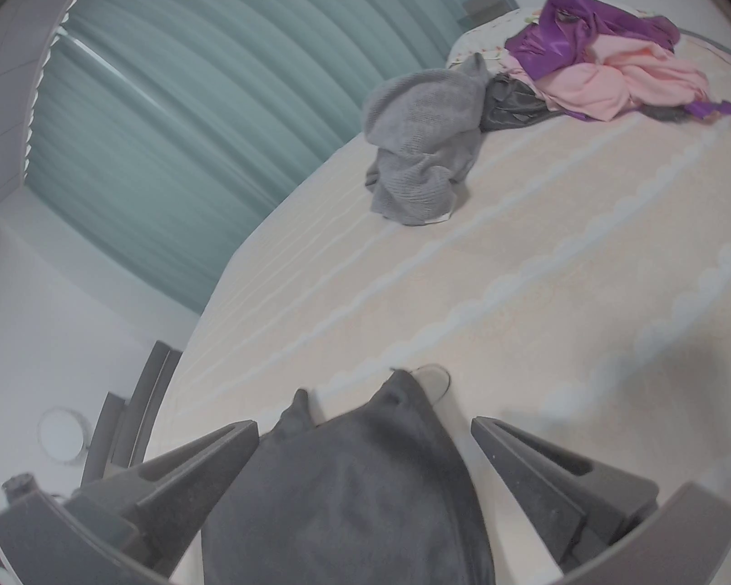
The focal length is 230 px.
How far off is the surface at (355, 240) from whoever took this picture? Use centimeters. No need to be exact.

Looks like 31 centimeters.

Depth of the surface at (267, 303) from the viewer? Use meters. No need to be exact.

I'd estimate 0.41 meters.

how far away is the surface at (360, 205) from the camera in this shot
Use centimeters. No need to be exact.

Close to 38 centimeters.

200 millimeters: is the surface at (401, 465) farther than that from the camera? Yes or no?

No.

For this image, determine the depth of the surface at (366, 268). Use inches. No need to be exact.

The camera is 10 inches from the surface at (366, 268).

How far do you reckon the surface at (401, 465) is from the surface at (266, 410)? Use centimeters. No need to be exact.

Close to 18 centimeters.

